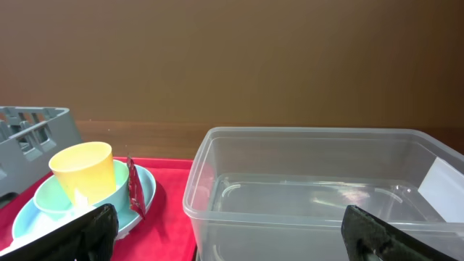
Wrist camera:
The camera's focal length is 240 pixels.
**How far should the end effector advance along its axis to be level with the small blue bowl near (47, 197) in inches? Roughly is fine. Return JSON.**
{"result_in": 7}

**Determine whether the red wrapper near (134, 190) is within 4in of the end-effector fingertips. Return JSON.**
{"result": false}

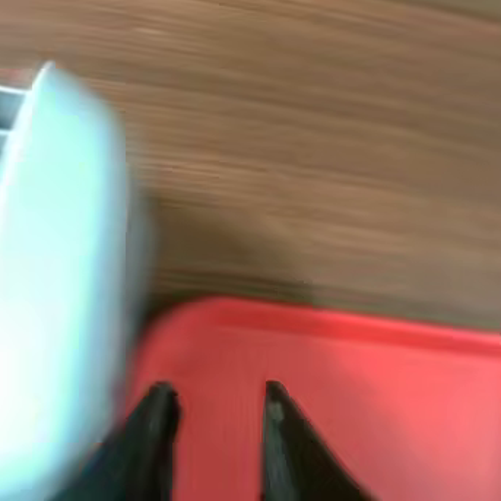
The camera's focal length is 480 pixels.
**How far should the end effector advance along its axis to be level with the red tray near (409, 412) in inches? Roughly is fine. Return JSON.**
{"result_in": 5}

